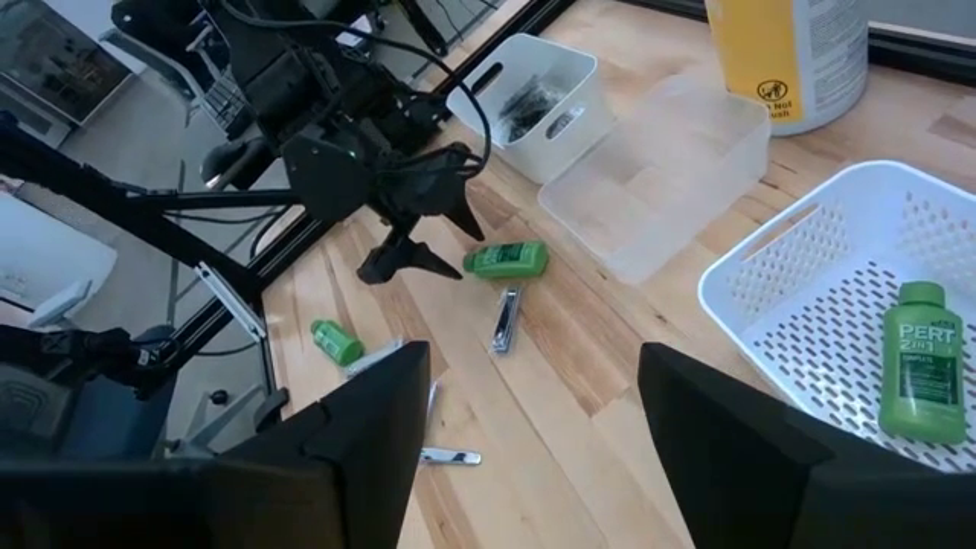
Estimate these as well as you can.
To get the bottle seen at (923,410) out of the picture by the shortest sideways route, do I slide it right or left?
A. right
B. left

A

To tow the white basket seen at (798,292) toward the nearer side edge of the picture, do you pull it left?
A. yes
B. no

B

